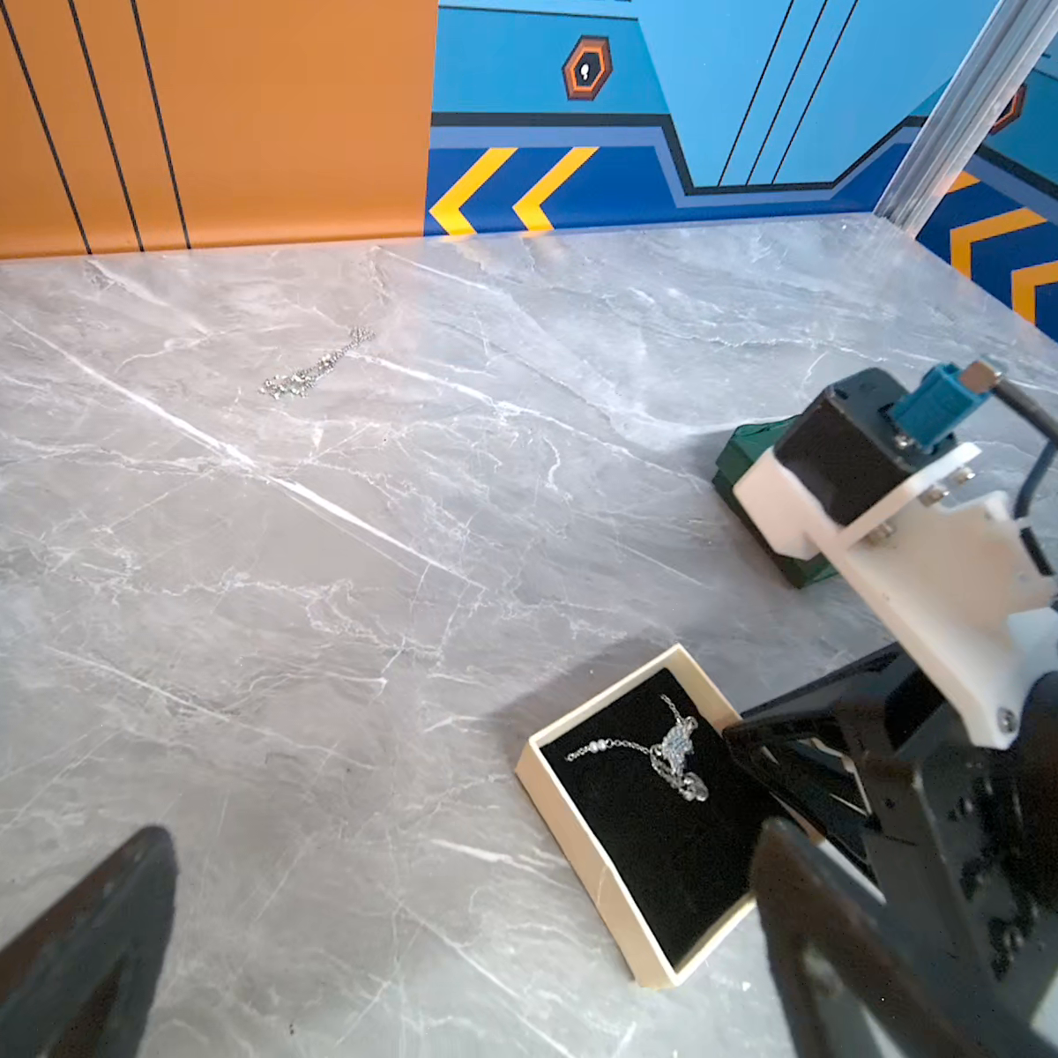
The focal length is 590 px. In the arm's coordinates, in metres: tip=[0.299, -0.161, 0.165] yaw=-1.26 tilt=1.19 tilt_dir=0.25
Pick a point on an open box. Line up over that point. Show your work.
Open box: pixel (590, 870)
Going straight down, the gripper lands at: (404, 970)
Offset right in the picture ≈ 0.066 m
Offset up in the picture ≈ 0.028 m
Picture right, in the arm's axes = (cos(yaw), sin(yaw)) = (cos(-1.26), sin(-1.26)) = (0.306, -0.952)
Picture up, in the arm's axes = (-sin(yaw), cos(yaw)) = (0.952, 0.306)
Move = offset right · picture right + offset up · picture up = 0.066 · (0.306, -0.952) + 0.028 · (0.952, 0.306) = (0.047, -0.054) m
Target = tip + move = (0.299, -0.161) + (0.047, -0.054) = (0.346, -0.215) m
Distance to move = √(0.047² + (-0.054)²) = 0.072 m
Lined up before the move (within 0.02 m)? 0.072 ≥ 0.02, so no
